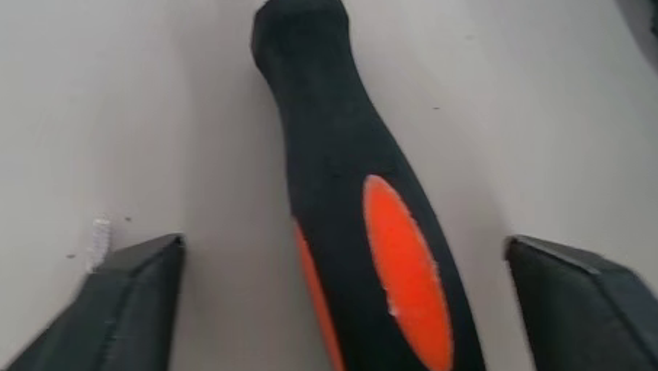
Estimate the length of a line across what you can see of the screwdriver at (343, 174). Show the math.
Physical span ~ 2.0 cm
Opposite edges: (290, 192), (403, 155)
Apparent span = sqrt((403 - 290)**2 + (192 - 155)**2) = 119 px
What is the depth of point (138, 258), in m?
0.090
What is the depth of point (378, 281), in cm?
8.7
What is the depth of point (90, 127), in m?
0.109
